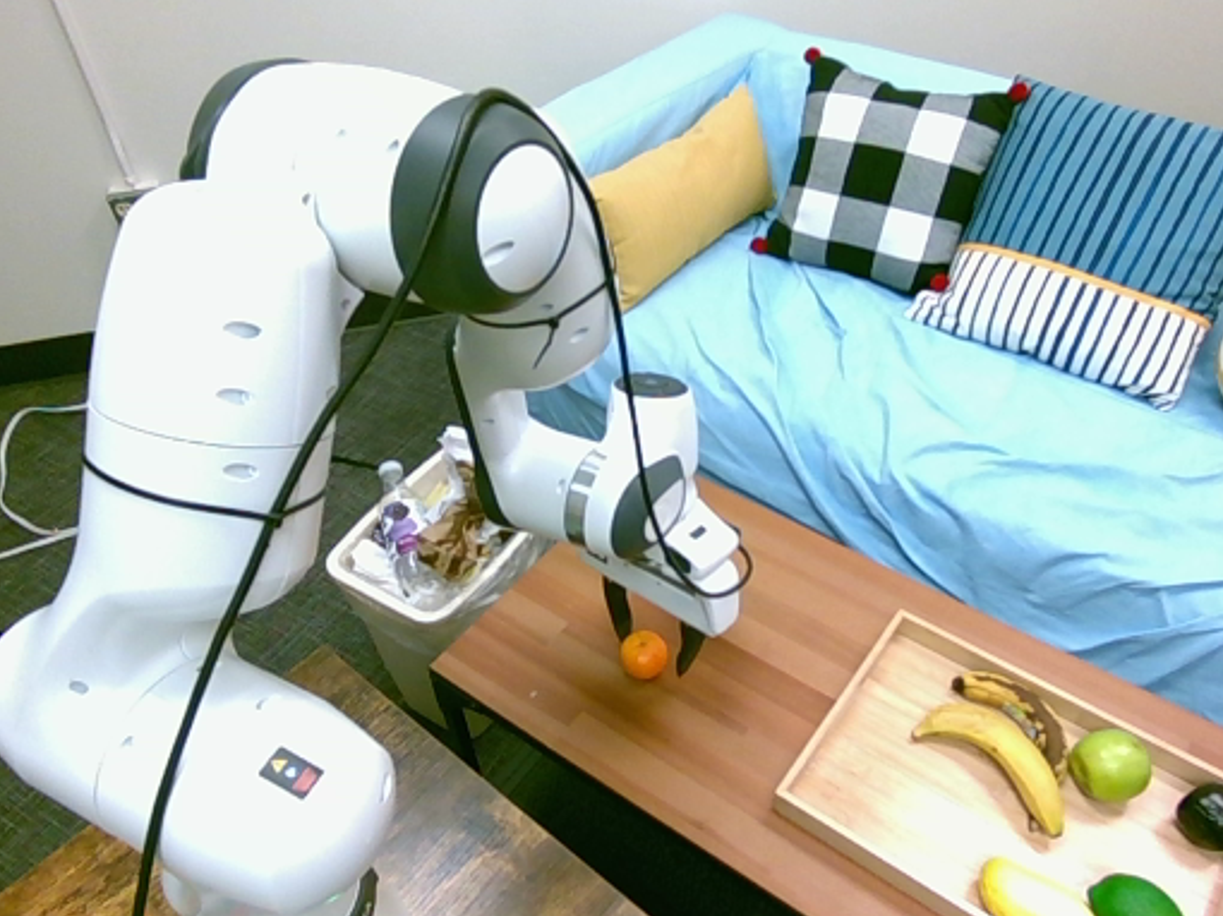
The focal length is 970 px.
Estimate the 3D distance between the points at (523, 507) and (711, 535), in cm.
20.0
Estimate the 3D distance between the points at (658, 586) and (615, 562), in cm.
6.0
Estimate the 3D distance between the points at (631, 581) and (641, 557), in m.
0.188
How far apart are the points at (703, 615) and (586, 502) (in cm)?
21.6
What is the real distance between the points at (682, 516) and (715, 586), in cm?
10.3
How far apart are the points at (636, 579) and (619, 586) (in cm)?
4.7
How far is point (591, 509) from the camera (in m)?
0.830
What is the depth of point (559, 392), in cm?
66.9
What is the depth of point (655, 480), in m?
0.831
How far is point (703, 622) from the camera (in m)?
0.984
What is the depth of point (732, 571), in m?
0.963
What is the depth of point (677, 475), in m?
0.853
